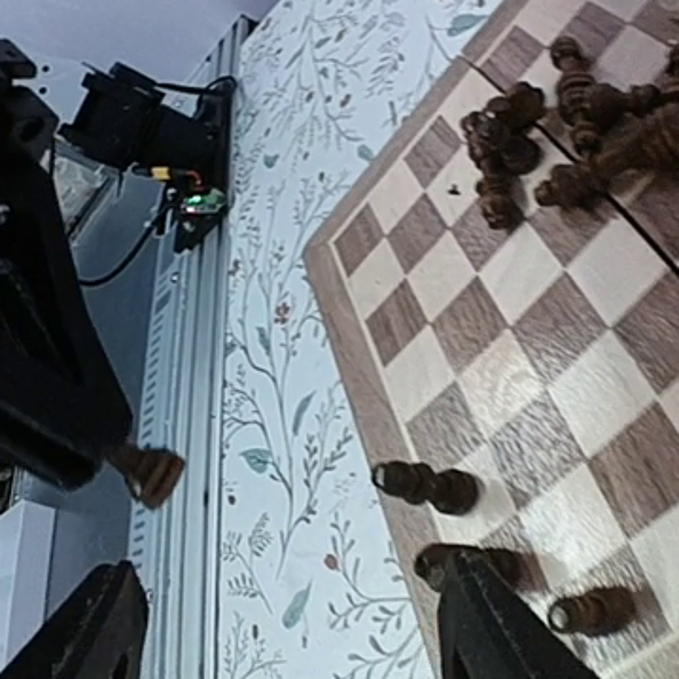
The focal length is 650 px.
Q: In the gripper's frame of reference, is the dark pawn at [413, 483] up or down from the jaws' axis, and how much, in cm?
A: 5.9 centimetres down.
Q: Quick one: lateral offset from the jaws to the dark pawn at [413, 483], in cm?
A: 4.2 centimetres right.
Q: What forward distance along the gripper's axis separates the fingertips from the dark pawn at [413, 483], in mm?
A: 84 millimetres.
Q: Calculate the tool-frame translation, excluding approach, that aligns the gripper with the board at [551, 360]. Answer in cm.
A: 9.2 centimetres right; 3.0 centimetres down.
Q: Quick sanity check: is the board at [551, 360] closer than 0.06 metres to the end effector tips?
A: No.
